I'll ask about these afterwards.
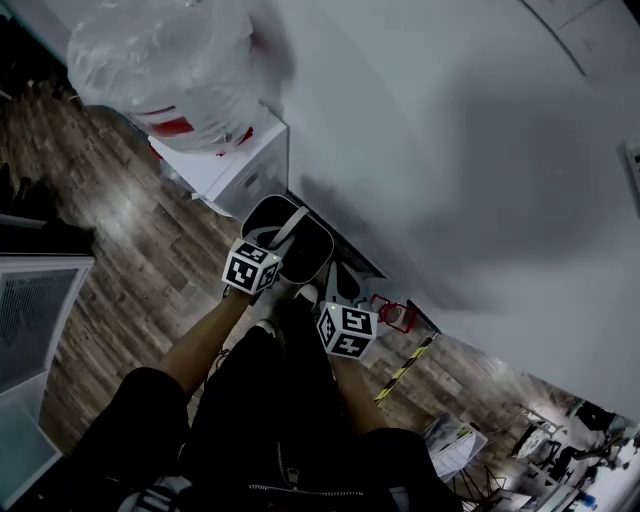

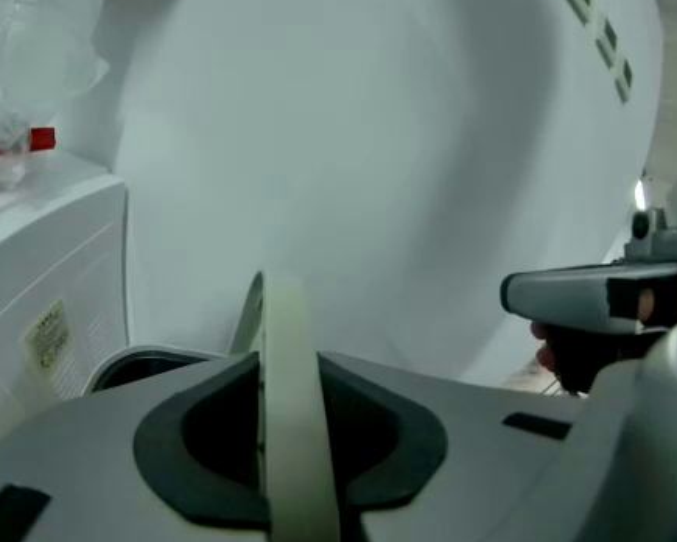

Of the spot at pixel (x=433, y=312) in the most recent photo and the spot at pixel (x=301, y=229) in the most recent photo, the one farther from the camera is the spot at pixel (x=433, y=312) in the most recent photo.
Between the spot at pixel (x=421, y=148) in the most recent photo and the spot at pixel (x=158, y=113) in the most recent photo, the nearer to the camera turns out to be the spot at pixel (x=158, y=113) in the most recent photo.
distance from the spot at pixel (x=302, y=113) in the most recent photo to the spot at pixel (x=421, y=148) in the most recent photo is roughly 5.5 inches
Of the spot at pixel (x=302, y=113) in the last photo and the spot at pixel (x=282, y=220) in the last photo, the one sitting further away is the spot at pixel (x=282, y=220) in the last photo.
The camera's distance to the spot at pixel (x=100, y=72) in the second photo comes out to 4.2 inches.
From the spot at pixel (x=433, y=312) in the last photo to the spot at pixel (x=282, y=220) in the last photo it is 12.0 inches.
